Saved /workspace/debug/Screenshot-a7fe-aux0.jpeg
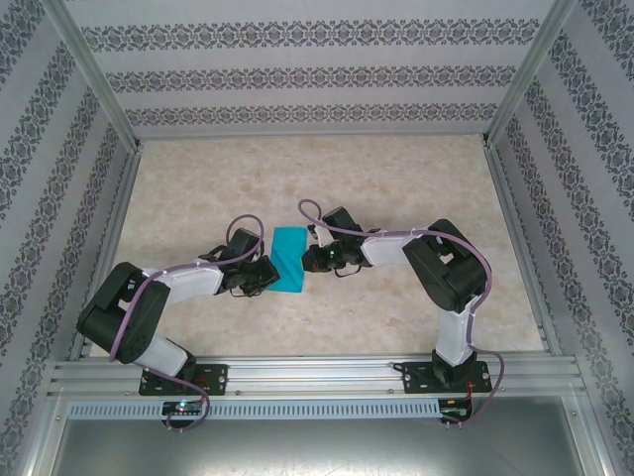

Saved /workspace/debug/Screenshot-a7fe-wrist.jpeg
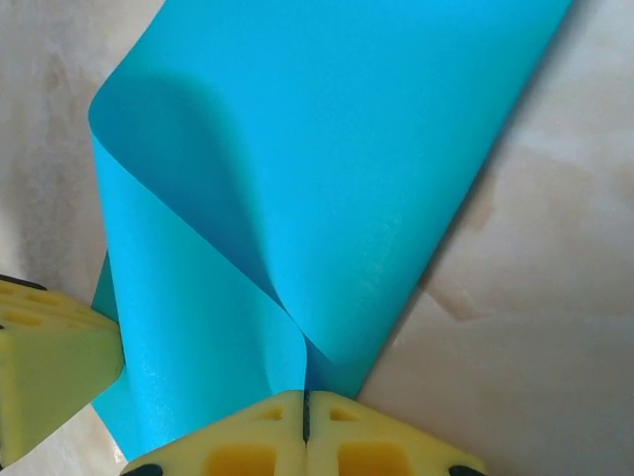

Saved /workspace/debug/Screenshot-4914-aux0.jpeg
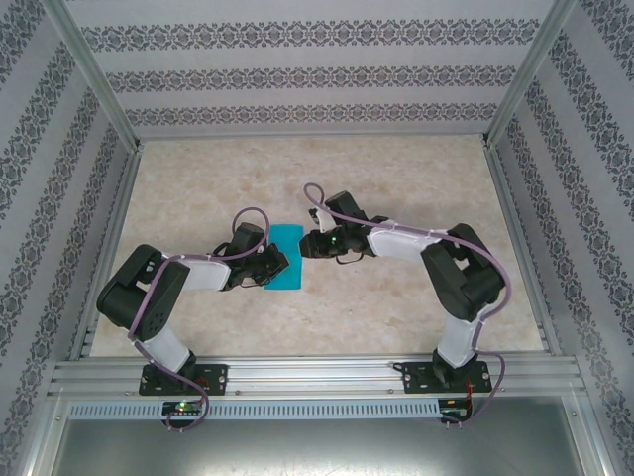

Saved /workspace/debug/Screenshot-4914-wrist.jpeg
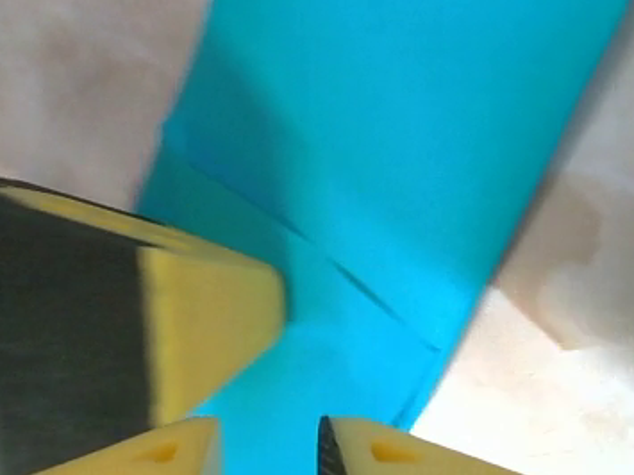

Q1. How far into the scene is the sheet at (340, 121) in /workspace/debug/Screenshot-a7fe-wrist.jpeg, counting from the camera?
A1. approximately 87mm

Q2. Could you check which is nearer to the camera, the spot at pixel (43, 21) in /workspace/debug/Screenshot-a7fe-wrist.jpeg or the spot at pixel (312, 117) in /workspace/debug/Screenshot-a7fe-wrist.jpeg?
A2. the spot at pixel (312, 117) in /workspace/debug/Screenshot-a7fe-wrist.jpeg

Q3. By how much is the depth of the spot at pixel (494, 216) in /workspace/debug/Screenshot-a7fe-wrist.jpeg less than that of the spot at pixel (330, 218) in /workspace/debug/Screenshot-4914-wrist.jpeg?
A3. 81mm

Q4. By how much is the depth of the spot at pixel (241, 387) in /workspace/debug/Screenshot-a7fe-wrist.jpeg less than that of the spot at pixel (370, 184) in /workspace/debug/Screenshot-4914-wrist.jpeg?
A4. 43mm

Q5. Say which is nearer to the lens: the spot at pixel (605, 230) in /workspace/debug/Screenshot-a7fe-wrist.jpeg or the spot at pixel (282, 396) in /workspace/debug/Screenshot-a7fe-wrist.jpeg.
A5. the spot at pixel (605, 230) in /workspace/debug/Screenshot-a7fe-wrist.jpeg

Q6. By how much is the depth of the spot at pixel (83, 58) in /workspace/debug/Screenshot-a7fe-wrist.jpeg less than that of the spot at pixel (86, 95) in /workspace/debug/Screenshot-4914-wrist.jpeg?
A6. 48mm

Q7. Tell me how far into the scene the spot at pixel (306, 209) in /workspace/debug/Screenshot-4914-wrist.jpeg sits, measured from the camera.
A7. approximately 157mm

